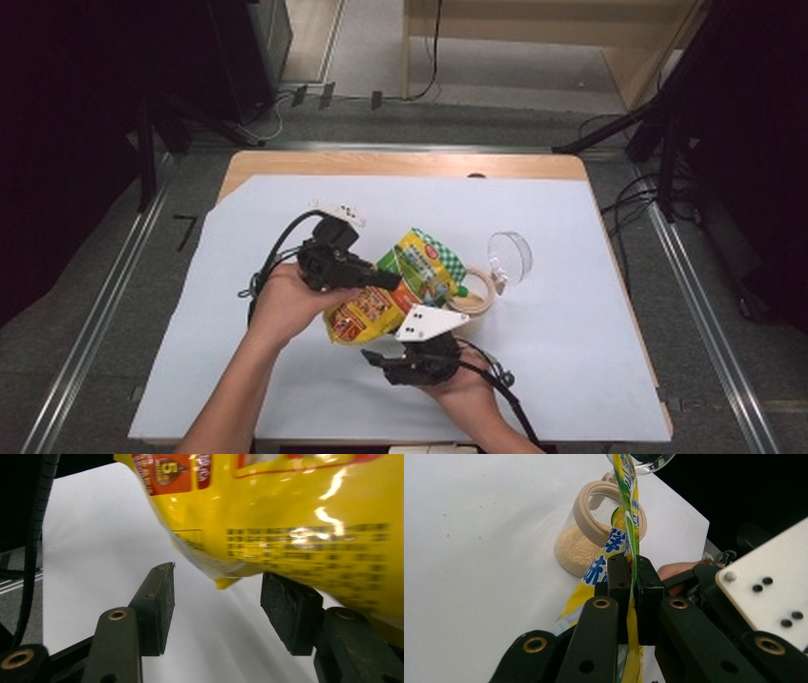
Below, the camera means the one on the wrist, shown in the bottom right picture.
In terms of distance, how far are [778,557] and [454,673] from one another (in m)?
0.246

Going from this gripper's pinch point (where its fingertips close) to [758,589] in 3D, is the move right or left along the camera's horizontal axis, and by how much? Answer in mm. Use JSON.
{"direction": "right", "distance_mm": 70}

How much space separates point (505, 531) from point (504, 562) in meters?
0.041

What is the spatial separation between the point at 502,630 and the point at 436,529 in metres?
0.126

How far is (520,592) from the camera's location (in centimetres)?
22.5

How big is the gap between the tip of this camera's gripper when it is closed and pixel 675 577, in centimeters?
7.4

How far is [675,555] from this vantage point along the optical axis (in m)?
0.374

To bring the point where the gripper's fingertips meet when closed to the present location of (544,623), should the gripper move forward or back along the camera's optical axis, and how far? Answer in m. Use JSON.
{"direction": "forward", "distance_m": 0.111}

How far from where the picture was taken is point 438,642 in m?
0.176

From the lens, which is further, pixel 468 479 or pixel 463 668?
pixel 468 479

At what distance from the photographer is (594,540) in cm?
19.7

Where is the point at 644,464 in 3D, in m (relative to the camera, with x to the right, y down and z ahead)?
(0.042, -0.113, 0.224)

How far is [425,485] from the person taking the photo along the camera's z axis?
0.226 meters

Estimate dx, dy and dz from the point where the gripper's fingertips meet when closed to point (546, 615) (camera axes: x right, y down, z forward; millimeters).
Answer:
(-75, 50, 116)

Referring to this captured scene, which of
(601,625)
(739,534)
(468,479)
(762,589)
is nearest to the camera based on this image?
(601,625)

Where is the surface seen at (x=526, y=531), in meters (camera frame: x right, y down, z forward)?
(-0.100, -0.046, 0.259)

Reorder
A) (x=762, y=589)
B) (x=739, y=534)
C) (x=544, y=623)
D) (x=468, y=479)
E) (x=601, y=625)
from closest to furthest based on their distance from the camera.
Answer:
(x=601, y=625), (x=762, y=589), (x=544, y=623), (x=468, y=479), (x=739, y=534)

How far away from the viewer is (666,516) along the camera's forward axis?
413 millimetres

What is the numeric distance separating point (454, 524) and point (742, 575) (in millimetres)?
269

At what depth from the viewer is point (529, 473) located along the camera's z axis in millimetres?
300

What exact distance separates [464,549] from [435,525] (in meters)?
0.037

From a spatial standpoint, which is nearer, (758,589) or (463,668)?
(758,589)

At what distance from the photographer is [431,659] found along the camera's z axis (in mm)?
170

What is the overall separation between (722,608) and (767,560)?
4.2cm

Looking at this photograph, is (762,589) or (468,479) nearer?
(762,589)

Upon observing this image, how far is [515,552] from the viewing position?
0.241 m

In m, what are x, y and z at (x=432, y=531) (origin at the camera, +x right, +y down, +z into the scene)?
(-0.178, -0.038, 0.210)
